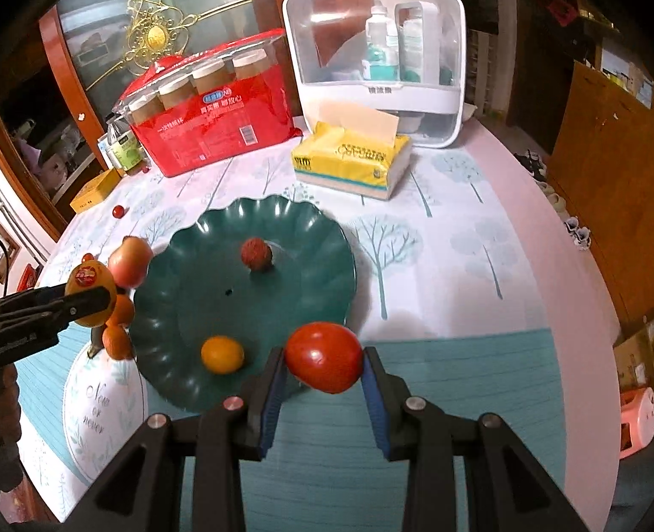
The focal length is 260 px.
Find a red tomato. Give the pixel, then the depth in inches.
<323, 357>, 4 in
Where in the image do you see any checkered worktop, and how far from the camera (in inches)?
can't see any checkered worktop
